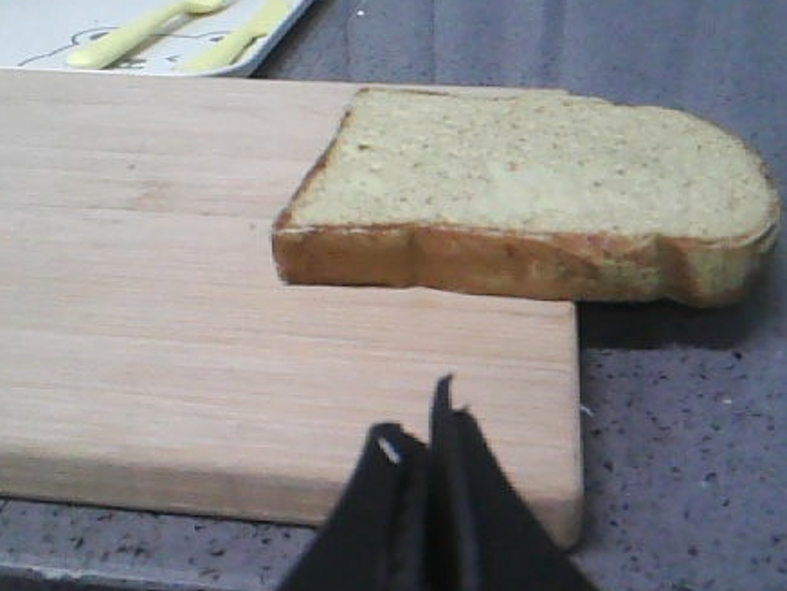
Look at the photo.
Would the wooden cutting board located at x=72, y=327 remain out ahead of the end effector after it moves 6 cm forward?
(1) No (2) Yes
2
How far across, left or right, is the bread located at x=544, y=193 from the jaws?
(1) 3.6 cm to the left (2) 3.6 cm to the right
2
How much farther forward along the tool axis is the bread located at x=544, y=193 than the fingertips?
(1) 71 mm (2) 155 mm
2
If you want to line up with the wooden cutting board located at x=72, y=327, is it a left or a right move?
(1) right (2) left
2
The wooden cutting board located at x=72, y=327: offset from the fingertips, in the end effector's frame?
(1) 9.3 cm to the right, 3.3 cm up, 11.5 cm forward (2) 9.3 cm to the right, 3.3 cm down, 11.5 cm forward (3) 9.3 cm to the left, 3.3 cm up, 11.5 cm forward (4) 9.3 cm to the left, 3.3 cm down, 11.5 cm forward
4
